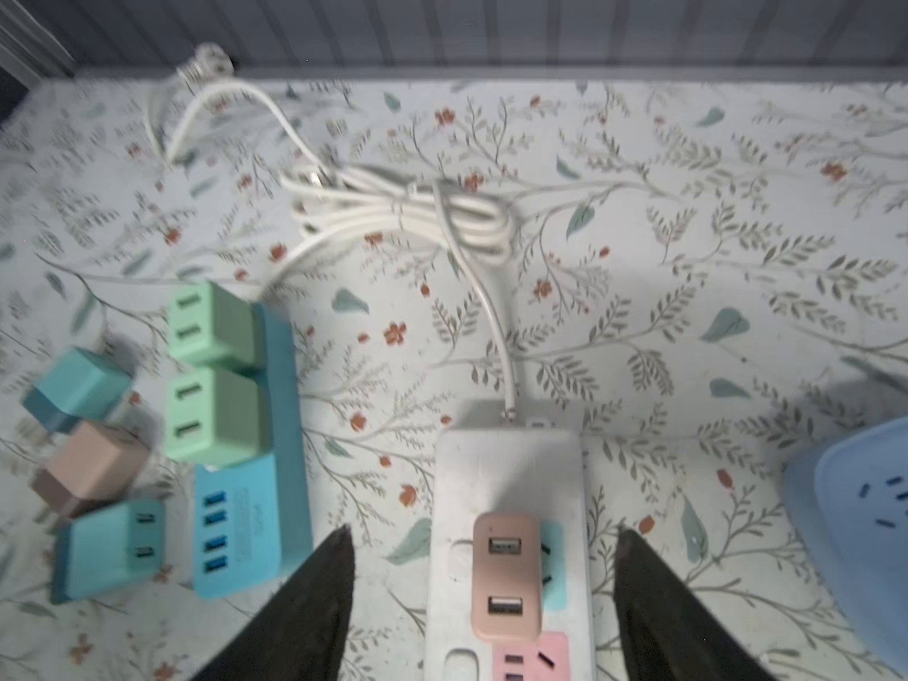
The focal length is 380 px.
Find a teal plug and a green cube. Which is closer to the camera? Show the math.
Teal plug: pixel (79, 391), depth: about 25.6 cm
Green cube: pixel (215, 407), depth: about 18.5 cm
Comparison: 18.5 < 25.6
Closer to the camera: green cube
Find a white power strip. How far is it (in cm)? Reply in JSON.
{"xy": [502, 469], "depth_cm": 20.0}
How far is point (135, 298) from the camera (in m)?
0.311
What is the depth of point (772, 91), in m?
0.302
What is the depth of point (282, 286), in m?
0.297
